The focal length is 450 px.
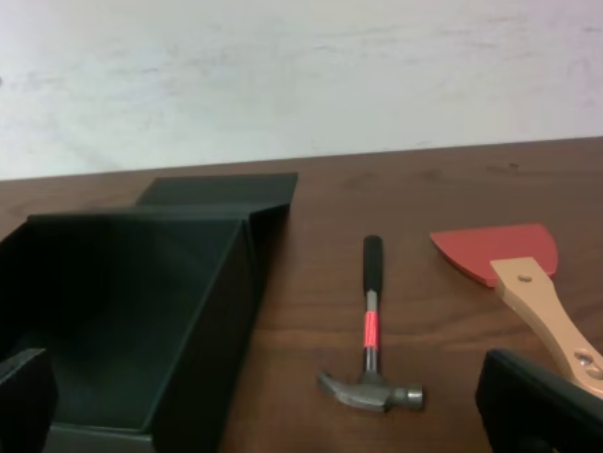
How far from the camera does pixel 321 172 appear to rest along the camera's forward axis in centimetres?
56.8

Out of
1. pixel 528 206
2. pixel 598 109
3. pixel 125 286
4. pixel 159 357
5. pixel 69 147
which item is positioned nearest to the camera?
pixel 159 357

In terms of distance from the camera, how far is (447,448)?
0.832 ft

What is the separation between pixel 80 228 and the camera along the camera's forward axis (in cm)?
35.0

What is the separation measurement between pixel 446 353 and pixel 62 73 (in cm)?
57.2

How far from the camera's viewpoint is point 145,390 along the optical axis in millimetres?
296

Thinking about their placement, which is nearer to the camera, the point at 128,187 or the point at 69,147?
the point at 128,187

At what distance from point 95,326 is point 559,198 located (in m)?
0.458

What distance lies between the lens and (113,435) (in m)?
0.174

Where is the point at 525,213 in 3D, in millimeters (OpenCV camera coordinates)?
(217, -13, 451)

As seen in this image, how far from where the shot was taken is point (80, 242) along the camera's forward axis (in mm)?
358

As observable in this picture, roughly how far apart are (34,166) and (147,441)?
62.0 cm

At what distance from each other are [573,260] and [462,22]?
0.965 feet

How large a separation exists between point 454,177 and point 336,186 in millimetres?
134

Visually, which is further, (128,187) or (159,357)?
(128,187)

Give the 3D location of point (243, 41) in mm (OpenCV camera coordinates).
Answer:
(-72, -226, 537)

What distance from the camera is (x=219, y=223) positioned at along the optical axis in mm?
323

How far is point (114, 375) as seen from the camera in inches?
12.19

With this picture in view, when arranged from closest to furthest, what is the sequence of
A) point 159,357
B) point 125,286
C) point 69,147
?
point 159,357, point 125,286, point 69,147

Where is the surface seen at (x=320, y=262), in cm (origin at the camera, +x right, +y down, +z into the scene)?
(1.6, 3.3, 41.0)

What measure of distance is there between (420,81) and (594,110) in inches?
8.40

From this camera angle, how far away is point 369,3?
1.671 feet

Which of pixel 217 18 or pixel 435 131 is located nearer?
pixel 217 18
